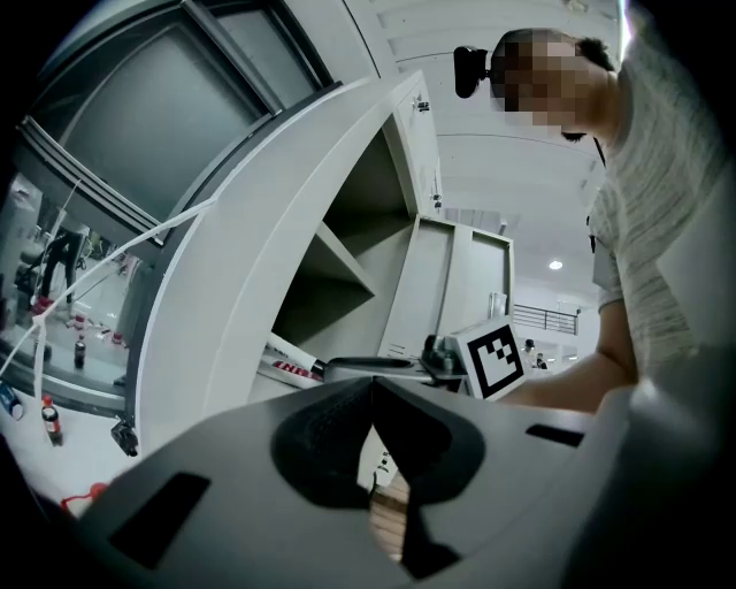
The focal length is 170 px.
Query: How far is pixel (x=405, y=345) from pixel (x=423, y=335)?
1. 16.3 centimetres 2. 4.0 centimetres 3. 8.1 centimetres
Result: 2
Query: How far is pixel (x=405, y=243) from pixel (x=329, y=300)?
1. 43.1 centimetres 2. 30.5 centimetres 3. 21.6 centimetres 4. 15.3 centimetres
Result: 3
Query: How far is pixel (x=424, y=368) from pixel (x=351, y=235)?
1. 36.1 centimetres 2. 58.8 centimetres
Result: 1
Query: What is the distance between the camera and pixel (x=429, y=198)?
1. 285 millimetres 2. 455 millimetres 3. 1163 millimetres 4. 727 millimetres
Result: 2
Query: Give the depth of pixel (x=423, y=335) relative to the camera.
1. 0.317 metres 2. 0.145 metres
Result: 1
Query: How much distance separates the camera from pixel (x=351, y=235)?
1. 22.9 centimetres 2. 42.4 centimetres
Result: 2
